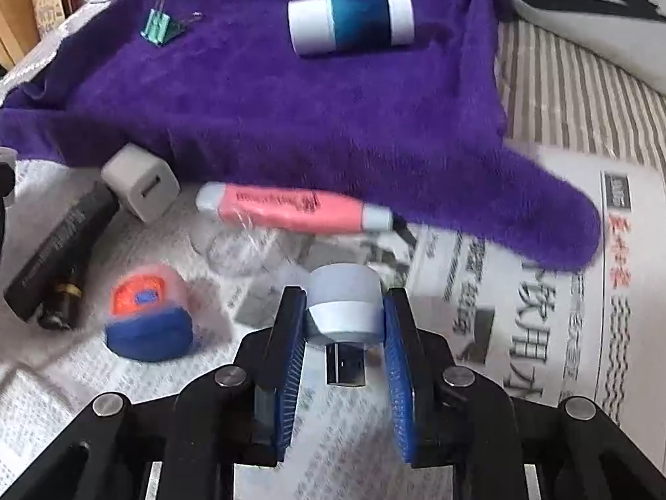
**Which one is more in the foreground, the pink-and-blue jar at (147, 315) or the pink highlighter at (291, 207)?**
That would be the pink-and-blue jar.

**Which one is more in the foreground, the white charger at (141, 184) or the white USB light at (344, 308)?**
That would be the white USB light.

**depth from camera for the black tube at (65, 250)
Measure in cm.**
The camera is 15.3 centimetres from the black tube at (65, 250).

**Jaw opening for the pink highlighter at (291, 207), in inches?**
Something like 0.7 inches.

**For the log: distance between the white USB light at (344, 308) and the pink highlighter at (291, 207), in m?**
They're about 0.070 metres apart.

